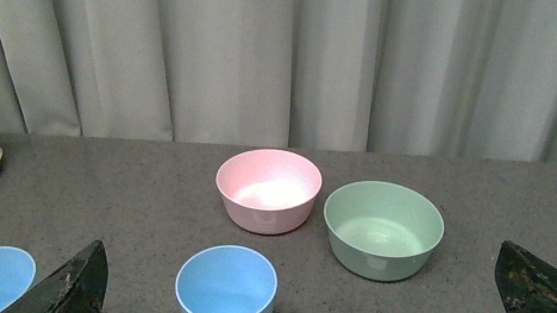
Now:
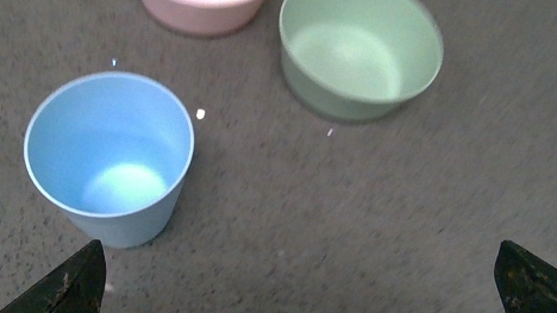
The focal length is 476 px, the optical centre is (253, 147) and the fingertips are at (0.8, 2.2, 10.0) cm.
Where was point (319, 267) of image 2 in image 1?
out of view
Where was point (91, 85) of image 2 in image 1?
[208, 253]
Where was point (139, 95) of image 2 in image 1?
[238, 258]
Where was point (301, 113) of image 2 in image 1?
[350, 279]
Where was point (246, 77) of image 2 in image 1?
[307, 259]
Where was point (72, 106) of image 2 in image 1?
[197, 268]
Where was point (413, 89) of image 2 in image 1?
[429, 247]
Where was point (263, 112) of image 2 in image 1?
[322, 281]
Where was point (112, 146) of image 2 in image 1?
[219, 302]
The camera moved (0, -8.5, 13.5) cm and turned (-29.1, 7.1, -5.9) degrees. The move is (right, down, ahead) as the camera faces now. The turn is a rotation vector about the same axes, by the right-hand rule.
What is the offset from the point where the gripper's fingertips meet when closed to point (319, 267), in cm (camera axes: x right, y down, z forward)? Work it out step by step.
In image 1: out of view, so can't triangulate
Depth by eye ≈ 29.2 cm
Right of the camera = (x - centre x) · depth / focal length = (319 - 253) · 29.2 / 476 = 4.0 cm
Down from the camera = (y - centre y) · depth / focal length = (267 - 147) · 29.2 / 476 = 7.4 cm
Offset = (right, down, depth) - fingertips = (4.0, 7.4, 29.2) - (0.8, 2.2, 10.0) = (3.2, 5.2, 19.2) cm
Between the fingers? no
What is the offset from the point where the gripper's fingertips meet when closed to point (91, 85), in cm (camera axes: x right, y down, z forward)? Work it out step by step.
In image 1: (208, 253)
Lens distortion: small
Corrected for the turn = (208, 253) rotated by (29.1, -7.1, 5.9) degrees = (147, -3)
Disparity in y = -3 - 85 = -88 px
Pixels from centre = -3 - 147 = -150 px
Depth = (focal length · move down - pixels from centre · move ahead) / disparity = (476 · (-8.5) - (-150) · 13.5) / (-88) = (-4046 - (-2025)) / (-88) = -2021 / (-88) = 23.0 cm
Right of the camera = (x - centre x) · depth / focal length = (91 - 253) · 23.0 / 476 = -7.8 cm
Down from the camera = (y - centre y) · depth / focal length = (85 - 147) · 23.0 / 476 = -3.0 cm
Offset = (right, down, depth) - fingertips = (-7.8, -3.0, 23.0) - (0.8, 2.2, 10.0) = (-8.6, -5.2, 13.0) cm
Between the fingers? no
